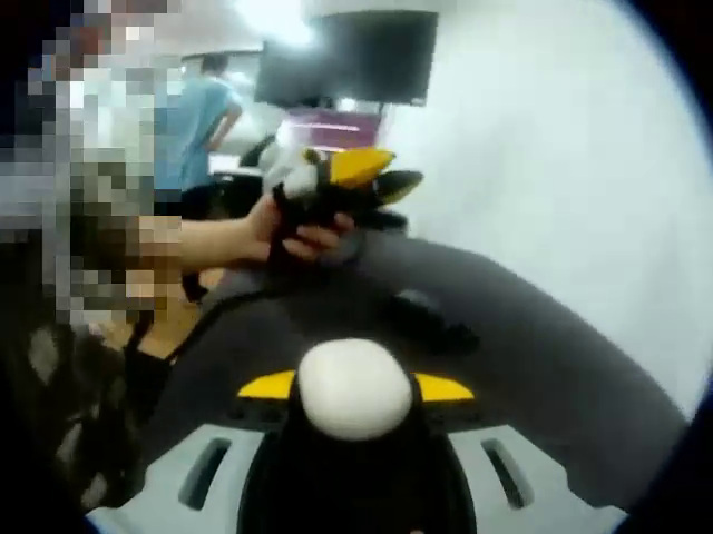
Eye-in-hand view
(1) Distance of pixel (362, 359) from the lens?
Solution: 4.2 inches
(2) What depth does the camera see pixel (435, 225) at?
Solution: 43.6 inches
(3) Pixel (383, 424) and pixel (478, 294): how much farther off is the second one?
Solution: 10.6 inches
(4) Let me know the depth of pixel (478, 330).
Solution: 9.0 inches
